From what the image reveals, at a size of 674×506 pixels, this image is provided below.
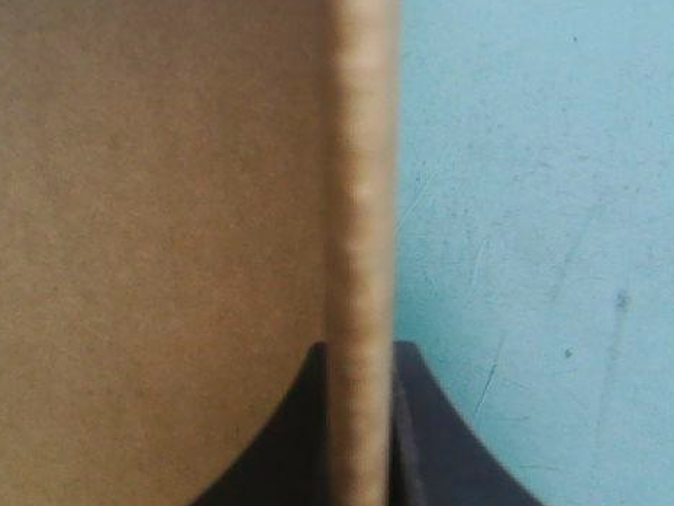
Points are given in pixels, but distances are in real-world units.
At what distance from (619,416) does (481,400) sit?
0.064 meters

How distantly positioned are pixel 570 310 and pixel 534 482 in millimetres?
83

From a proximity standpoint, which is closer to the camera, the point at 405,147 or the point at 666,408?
the point at 666,408

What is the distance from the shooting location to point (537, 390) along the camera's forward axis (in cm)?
34.9

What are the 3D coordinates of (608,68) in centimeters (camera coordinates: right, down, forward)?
(14.7, -10.0, 38.2)

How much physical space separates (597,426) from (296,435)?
11.31 inches

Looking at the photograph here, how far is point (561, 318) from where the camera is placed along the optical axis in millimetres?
356

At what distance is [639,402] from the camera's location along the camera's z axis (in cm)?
34.1

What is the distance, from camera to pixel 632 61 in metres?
0.381

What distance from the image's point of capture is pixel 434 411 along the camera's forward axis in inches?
3.75

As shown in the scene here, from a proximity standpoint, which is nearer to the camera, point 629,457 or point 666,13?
point 629,457

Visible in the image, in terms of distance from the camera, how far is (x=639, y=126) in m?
0.372

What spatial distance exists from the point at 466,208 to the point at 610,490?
0.150 m

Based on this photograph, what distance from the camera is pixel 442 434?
0.091 metres

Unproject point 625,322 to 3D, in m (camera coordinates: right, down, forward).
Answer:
(0.141, 0.034, 0.351)

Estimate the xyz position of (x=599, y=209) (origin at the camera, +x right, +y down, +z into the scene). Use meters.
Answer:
(0.135, -0.022, 0.366)

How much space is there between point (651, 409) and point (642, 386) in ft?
0.036

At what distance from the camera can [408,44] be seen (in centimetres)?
40.3

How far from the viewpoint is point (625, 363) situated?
1.136ft

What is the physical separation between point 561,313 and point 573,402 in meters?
0.042
